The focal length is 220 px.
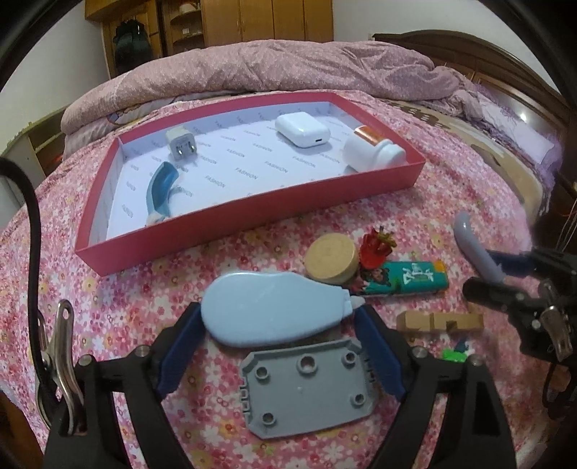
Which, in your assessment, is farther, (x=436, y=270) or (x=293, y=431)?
(x=436, y=270)

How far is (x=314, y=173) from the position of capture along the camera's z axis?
17.8 centimetres

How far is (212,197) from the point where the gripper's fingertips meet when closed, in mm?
92

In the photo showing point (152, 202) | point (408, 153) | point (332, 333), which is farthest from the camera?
point (408, 153)

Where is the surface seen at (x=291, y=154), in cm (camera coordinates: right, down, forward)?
(1.1, -8.5, 19.2)

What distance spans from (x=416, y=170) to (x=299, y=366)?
175mm

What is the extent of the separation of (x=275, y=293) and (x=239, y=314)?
20mm

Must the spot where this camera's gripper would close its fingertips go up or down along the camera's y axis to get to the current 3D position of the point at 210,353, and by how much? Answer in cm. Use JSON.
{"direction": "down", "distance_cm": 2.1}

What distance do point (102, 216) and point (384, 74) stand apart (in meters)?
0.824

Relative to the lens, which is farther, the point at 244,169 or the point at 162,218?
the point at 244,169

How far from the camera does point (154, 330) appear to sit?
10.6cm

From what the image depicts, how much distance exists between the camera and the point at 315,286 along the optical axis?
0.357 feet

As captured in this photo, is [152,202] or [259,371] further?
[152,202]

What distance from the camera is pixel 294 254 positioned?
0.136 meters

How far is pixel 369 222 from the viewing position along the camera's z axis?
0.497 feet

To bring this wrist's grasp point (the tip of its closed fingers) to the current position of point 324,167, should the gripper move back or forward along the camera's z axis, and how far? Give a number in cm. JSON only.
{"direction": "forward", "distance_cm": 5.3}

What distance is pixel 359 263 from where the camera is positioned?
0.389 feet

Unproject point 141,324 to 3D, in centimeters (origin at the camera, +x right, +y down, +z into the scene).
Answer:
(-8.2, 4.6, 10.7)

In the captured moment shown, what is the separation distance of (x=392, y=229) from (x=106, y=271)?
20.8 centimetres

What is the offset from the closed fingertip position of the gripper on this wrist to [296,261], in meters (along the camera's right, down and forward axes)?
(0.011, -0.026, 0.003)

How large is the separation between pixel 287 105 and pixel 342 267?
0.751 ft

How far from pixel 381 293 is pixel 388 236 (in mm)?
36

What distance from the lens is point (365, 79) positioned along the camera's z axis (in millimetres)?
504

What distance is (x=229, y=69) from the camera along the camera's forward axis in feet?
1.635

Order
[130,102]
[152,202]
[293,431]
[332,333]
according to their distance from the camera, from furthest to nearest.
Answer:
[130,102] > [152,202] > [332,333] > [293,431]

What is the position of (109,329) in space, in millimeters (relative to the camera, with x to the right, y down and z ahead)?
(-108, 52, 103)

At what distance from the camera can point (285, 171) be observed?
178mm
